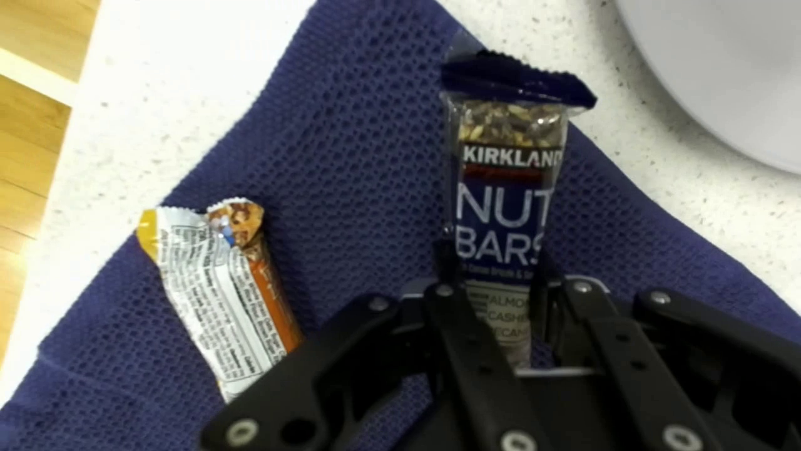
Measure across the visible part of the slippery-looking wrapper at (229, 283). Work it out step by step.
Actual span ≈ 4.2 cm
Edge pixels: (176, 311), (271, 262)
Span in the image = √((271 − 176)² + (311 − 262)²) = 107 px
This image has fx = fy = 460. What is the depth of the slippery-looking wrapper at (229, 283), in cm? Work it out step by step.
Distance from the camera = focal length × actual span / span in the image = 460 × 4.2 / 107 = 18.1 cm
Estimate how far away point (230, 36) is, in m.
0.170
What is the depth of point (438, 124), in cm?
17.9
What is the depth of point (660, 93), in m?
0.187
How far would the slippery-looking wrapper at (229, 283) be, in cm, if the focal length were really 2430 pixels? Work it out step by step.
Distance from the camera = focal length × actual span / span in the image = 2430 × 4.2 / 107 = 95.4 cm
